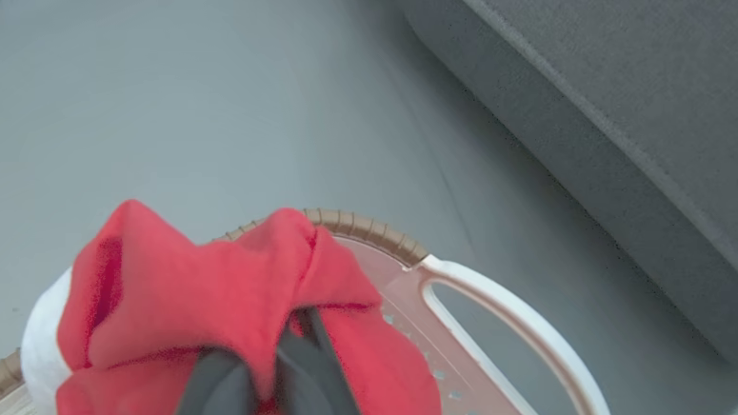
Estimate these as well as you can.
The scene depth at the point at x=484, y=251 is 42.2 cm.
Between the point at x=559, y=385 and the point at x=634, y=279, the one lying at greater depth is the point at x=634, y=279.
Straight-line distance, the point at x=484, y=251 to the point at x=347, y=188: 12.9 cm.
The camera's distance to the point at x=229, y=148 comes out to 39.3 cm.
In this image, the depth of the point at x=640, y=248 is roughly 39.8 cm.
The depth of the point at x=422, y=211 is 42.2 cm.
